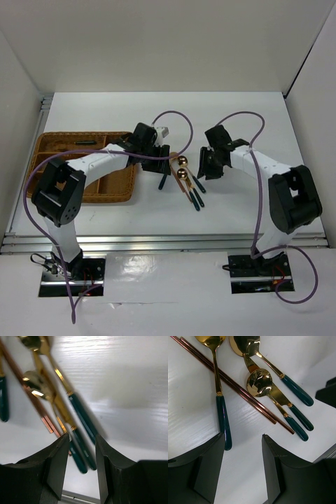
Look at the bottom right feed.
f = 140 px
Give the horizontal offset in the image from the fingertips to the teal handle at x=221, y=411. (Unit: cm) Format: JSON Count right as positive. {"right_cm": -2.9}
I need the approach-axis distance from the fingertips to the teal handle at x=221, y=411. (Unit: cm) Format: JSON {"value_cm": 4.5}
